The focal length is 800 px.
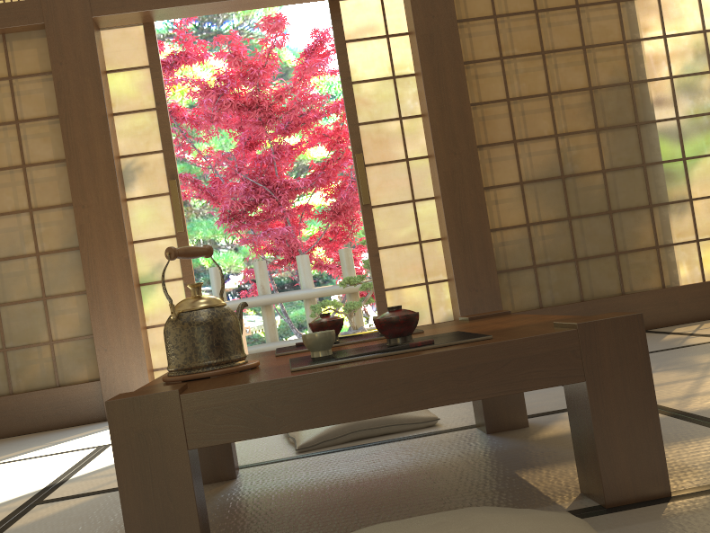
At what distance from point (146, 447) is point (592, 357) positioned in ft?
2.73

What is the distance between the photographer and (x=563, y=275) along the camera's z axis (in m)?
4.73

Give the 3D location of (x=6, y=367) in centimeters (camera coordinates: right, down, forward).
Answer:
(-194, 56, 441)

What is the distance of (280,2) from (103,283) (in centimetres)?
191

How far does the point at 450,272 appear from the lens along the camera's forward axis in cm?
465

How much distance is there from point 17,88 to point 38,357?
1510 mm

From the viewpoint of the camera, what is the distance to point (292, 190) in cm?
767

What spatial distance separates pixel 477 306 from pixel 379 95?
139 centimetres

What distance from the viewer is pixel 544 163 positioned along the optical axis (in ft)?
15.6

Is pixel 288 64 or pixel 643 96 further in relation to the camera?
pixel 288 64

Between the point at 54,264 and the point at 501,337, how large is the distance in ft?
11.6

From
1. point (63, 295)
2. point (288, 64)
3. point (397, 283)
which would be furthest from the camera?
point (288, 64)

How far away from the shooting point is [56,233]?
14.7ft

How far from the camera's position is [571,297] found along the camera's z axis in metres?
4.73

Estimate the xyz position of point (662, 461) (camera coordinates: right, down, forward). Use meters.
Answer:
(0.58, 0.37, 1.49)

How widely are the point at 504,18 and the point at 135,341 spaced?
2.85 meters

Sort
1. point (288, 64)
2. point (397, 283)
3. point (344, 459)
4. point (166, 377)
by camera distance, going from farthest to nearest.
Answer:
point (288, 64) > point (397, 283) > point (344, 459) > point (166, 377)

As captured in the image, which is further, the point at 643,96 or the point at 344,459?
the point at 643,96

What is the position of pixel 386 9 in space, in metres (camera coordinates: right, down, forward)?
(0.19, -1.54, 4.83)

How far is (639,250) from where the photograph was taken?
4775 millimetres

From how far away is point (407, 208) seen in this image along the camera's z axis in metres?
4.78

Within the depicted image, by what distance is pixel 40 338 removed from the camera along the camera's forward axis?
4442 millimetres
